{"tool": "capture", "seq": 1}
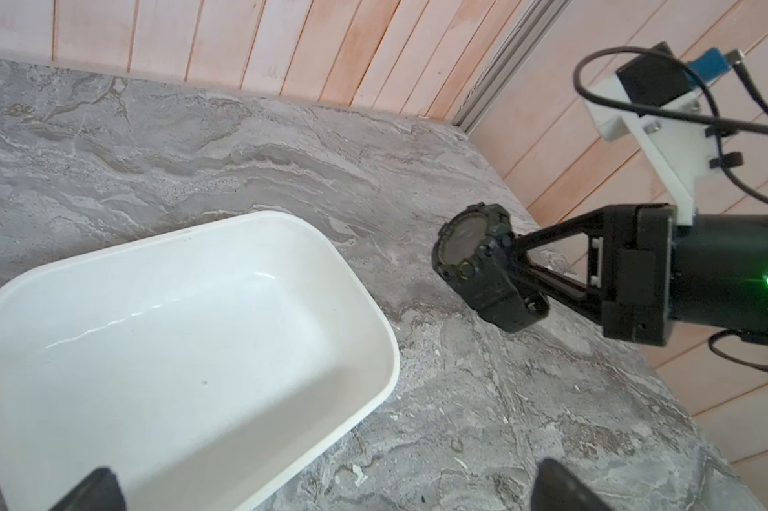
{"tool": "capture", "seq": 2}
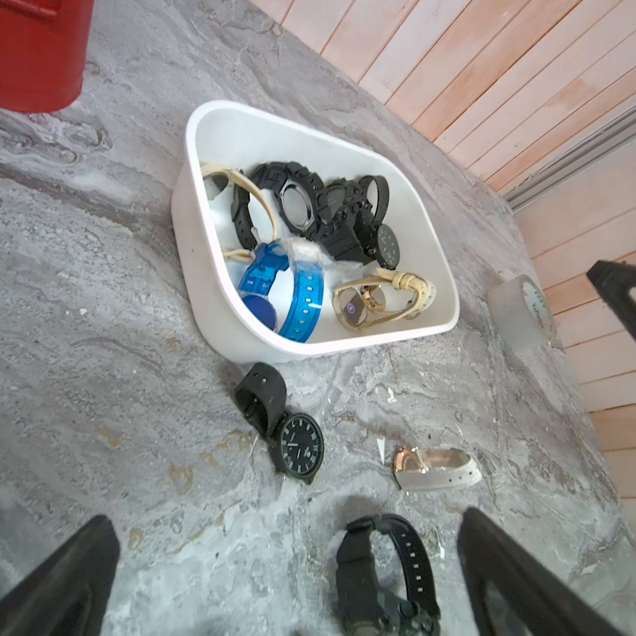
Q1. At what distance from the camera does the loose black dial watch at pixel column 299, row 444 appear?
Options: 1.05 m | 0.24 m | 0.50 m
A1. 0.24 m

